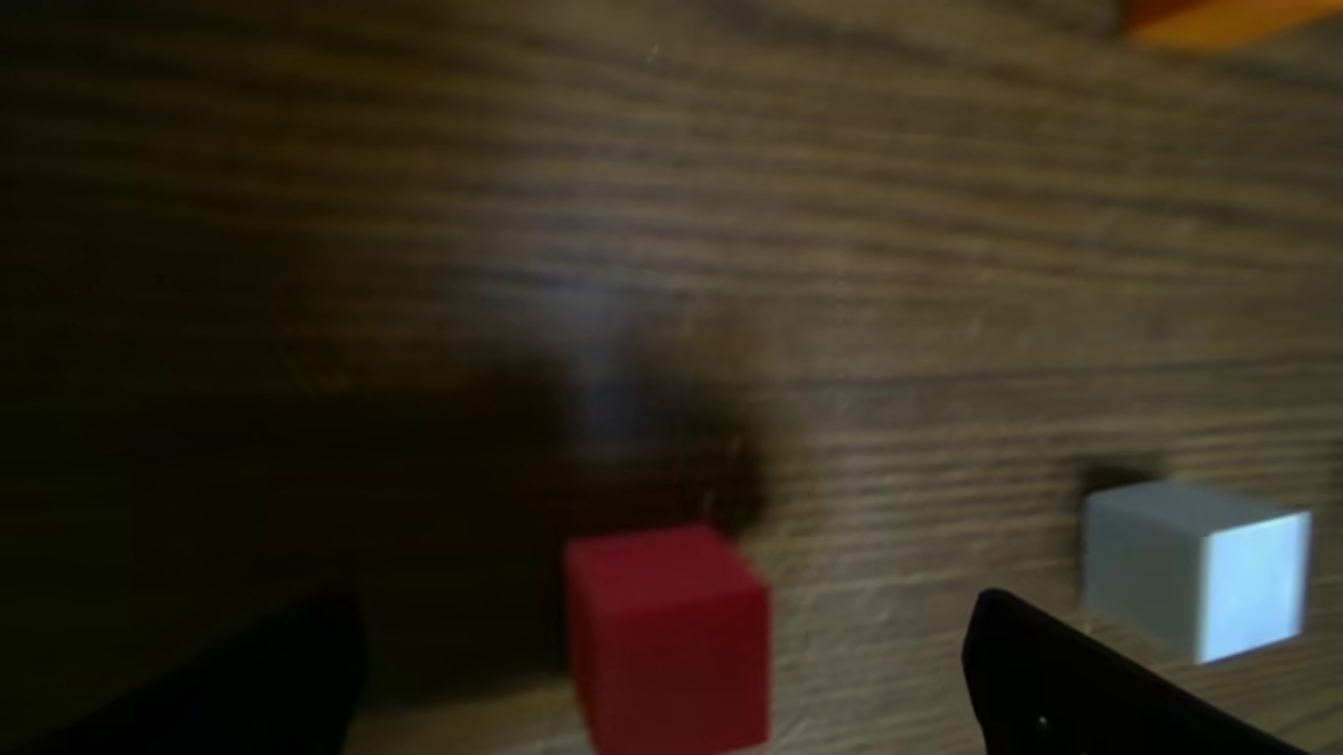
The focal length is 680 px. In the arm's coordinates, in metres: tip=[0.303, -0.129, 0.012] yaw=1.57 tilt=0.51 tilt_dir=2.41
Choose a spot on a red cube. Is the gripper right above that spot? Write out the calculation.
Red cube: pixel (666, 634)
Spot straight below the gripper: (658, 630)
Gap right in the image ~ 0.000 m
Gap up in the image ~ 0.002 m
Image right, in the arm's axes = (cos(yaw), sin(yaw)) = (cos(1.57), sin(1.57)) = (0.001, 1.000)
Image up, in the arm's axes = (-sin(yaw), cos(yaw)) = (-1.000, 0.001)
Move = gap right * image right + gap up * image up = 0.000 * (0.001, 1.000) + 0.002 * (-1.000, 0.001) = (-0.002, 0.000) m
Goal = tip + move = (0.303, -0.129) + (-0.002, 0.000) = (0.301, -0.129) m
Distance to move = sqrt((-0.002)**2 + 0.000**2) = 0.002 m
Lined up (within 0.02 m)? 0.002 < 0.02, so yes
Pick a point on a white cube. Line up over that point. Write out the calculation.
White cube: pixel (1197, 567)
Spot straight below the gripper: (658, 630)
Gap right in the image ~ 0.105 m
Gap up in the image ~ -0.001 m
Image right, in the arm's axes = (cos(yaw), sin(yaw)) = (cos(1.57), sin(1.57)) = (0.001, 1.000)
Image up, in the arm's axes = (-sin(yaw), cos(yaw)) = (-1.000, 0.001)
Move = gap right * image right + gap up * image up = 0.105 * (0.001, 1.000) + (-0.001) * (-1.000, 0.001) = (0.001, 0.105) m
Goal = tip + move = (0.303, -0.129) + (0.001, 0.105) = (0.304, -0.024) m
Distance to move = sqrt(0.001**2 + 0.105**2) = 0.105 m
Lined up to begin with (within 0.02 m)? 0.105 >= 0.02, so no
